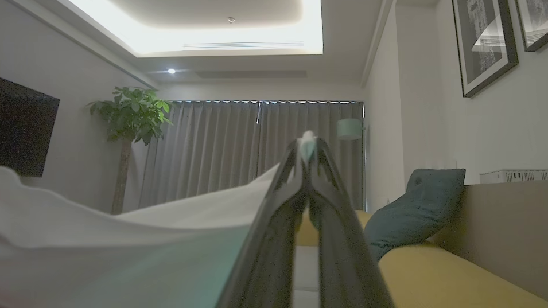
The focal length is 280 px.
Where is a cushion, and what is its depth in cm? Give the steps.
Position in the image: (412, 218)
Opposite edges: (401, 196), (437, 230)
Size in the image = √((437 - 401)² + (230 - 196)²) = 50 px
Physical size ≈ 19.3 cm
Distance = focal length × physical size / size in the image = 280 × 19.3 / 50 = 108.1 cm
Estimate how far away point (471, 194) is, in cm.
90.5
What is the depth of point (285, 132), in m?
3.900
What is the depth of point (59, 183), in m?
2.603
